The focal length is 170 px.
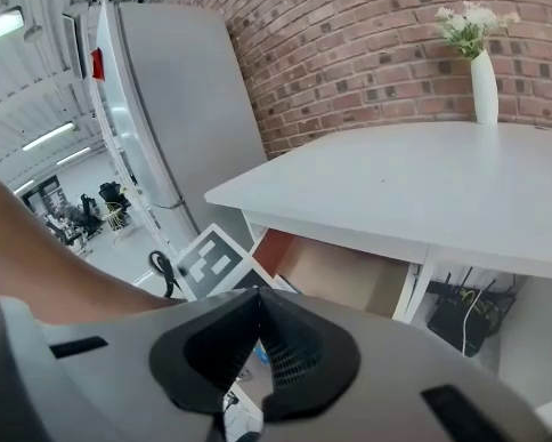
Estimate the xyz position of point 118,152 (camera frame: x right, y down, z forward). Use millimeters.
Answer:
(-868, -366, 689)

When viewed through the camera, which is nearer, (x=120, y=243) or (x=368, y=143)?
(x=368, y=143)

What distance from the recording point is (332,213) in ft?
0.473

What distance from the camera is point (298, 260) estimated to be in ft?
1.372

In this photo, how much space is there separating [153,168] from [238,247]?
523 mm

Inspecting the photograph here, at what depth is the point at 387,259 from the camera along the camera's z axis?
30.7 cm

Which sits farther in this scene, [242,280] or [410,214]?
[242,280]

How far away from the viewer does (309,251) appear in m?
0.415

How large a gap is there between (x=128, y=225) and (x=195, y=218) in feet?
11.801

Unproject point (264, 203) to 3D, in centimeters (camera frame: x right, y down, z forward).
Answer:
(-1.4, -2.0, 19.9)

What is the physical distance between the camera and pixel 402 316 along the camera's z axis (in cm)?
17.9

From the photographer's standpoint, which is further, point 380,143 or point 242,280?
point 380,143

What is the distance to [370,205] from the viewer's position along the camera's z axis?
0.456 ft

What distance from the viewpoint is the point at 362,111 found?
0.534 m

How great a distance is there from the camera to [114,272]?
1.927 metres

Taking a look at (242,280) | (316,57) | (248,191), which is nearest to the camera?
(242,280)

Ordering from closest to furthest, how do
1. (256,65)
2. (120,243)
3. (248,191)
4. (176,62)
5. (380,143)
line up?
(248,191), (380,143), (176,62), (256,65), (120,243)

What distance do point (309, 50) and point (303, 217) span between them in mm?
737

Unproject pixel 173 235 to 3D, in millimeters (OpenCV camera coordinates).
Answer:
(-490, 78, 753)

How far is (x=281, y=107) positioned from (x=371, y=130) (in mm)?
445

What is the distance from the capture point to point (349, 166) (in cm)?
23.5

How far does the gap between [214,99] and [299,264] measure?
2.266 feet

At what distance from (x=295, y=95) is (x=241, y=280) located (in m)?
0.784
